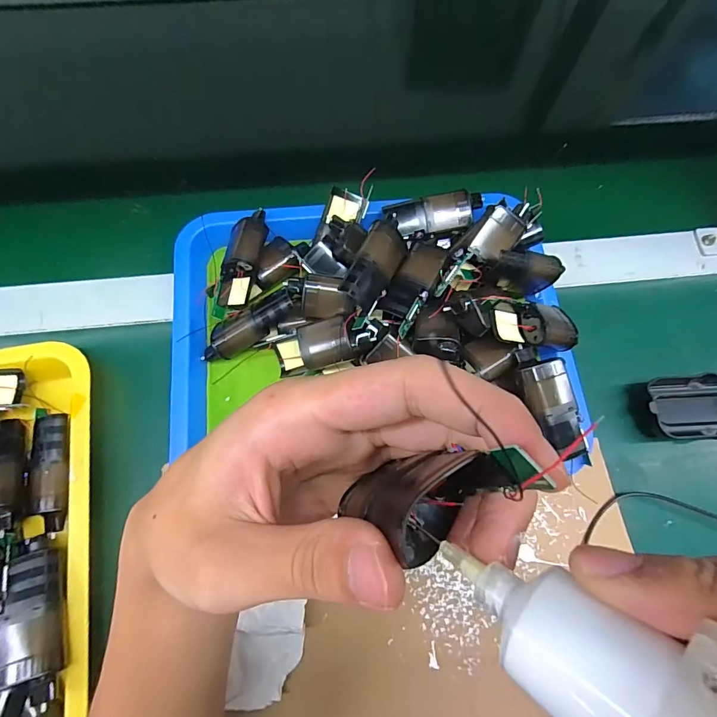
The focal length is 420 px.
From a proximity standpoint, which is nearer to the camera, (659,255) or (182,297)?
(182,297)

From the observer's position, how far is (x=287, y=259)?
0.376 metres

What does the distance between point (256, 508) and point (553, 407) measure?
263mm

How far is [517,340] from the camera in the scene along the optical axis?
1.079 feet

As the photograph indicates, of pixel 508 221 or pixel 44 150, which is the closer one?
pixel 508 221

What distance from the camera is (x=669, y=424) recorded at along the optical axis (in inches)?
14.33

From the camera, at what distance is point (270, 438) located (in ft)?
0.394

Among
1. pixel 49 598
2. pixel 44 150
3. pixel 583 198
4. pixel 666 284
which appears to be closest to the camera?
pixel 49 598

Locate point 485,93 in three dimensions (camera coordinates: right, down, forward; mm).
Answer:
(247, -514, 810)

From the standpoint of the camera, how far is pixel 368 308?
327 mm

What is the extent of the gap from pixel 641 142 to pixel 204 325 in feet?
1.802

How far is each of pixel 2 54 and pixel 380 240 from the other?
1.053 metres

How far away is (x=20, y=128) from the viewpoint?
92.9cm

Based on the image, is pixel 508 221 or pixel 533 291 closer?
pixel 508 221

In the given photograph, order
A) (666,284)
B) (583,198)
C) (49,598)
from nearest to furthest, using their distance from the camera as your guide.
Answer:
(49,598) → (666,284) → (583,198)

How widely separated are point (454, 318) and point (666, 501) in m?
0.231

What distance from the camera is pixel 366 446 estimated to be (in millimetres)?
137

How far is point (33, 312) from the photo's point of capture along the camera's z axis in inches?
15.26

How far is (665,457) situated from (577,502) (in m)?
0.093

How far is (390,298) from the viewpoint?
0.335m

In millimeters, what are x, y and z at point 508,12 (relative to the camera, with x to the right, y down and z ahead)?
(258, -595, 718)

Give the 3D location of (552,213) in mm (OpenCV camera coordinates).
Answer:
(241, -180, 517)

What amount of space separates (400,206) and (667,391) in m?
0.289
